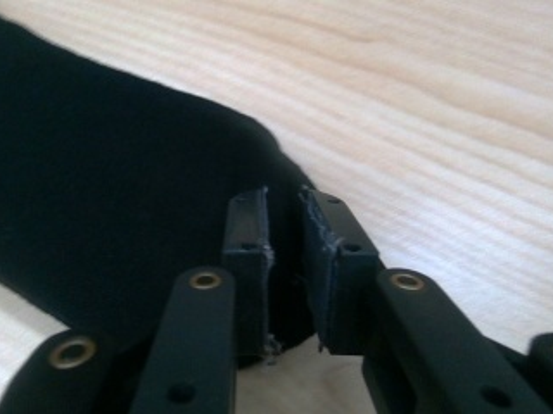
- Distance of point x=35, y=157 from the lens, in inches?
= 4.5
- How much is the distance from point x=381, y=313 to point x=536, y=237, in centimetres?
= 9.3
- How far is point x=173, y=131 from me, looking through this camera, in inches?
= 4.8
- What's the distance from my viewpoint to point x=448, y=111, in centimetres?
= 15.0
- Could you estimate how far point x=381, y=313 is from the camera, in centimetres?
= 6.8
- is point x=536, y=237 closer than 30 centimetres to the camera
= Yes.
